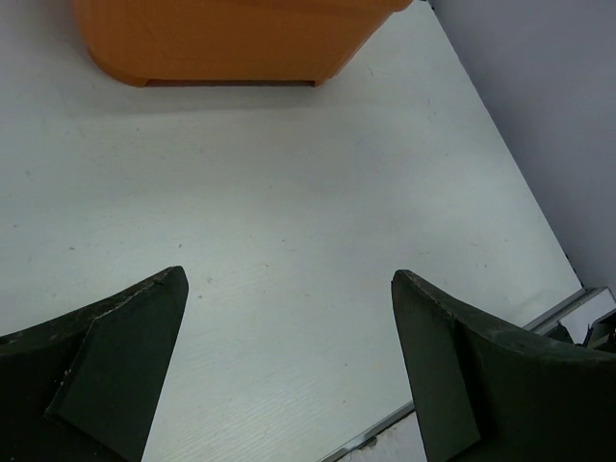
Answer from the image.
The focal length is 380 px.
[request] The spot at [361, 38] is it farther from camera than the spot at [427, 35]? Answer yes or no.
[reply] no
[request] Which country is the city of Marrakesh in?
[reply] Marrakesh is in Morocco.
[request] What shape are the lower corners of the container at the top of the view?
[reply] Rounded
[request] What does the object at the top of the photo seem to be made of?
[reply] It seems to be made of plastic.
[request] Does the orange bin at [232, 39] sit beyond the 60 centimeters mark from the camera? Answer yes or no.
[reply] no
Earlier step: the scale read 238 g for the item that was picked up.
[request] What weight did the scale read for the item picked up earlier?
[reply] 238 g
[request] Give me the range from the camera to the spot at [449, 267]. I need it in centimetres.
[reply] 54.3
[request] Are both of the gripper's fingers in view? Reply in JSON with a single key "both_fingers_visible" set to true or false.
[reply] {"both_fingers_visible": true}
